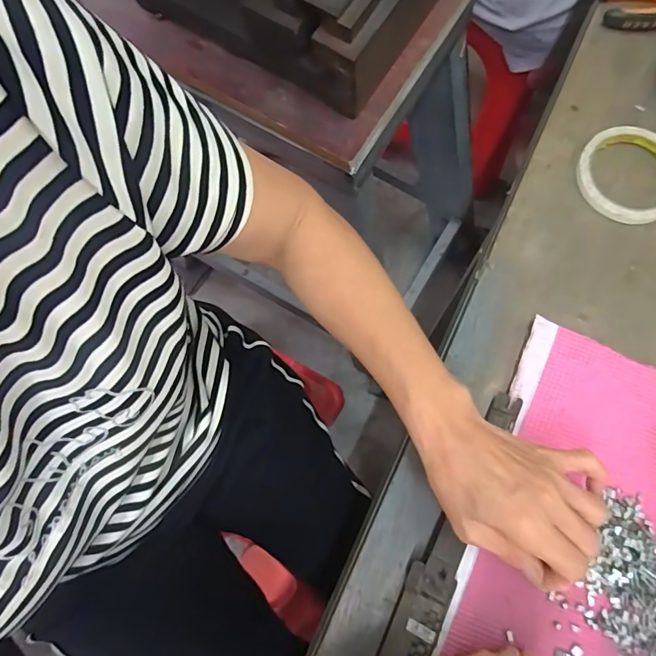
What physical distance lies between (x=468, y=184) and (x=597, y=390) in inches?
24.34

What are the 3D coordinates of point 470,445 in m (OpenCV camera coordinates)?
(0.095, 0.078, 0.288)

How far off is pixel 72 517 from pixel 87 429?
0.063m

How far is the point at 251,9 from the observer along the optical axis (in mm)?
435

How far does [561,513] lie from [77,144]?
31.8cm

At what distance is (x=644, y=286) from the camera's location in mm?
380

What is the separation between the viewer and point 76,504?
0.296 m

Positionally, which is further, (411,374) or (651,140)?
(651,140)

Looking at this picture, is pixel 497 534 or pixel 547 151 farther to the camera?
pixel 547 151

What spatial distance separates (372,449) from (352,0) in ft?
2.687

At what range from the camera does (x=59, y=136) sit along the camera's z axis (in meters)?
0.194

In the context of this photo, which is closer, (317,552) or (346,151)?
(346,151)

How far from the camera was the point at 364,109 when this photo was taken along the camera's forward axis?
1.612 feet

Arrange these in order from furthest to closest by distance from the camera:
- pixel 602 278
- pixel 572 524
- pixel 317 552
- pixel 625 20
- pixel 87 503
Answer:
1. pixel 317 552
2. pixel 625 20
3. pixel 602 278
4. pixel 87 503
5. pixel 572 524

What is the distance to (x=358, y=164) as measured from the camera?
0.498 metres

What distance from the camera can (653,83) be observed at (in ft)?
1.406

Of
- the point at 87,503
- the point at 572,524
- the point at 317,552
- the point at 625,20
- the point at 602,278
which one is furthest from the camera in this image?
the point at 317,552

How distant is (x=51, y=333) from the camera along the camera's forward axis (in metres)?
0.224

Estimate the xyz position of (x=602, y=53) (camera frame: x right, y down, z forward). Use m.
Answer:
(0.284, -0.282, 0.443)

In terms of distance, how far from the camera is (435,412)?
29.8cm

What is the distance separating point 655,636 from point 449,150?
73.5 centimetres

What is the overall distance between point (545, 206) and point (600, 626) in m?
0.342

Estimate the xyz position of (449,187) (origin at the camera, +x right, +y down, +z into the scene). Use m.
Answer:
(0.251, -0.285, 0.898)
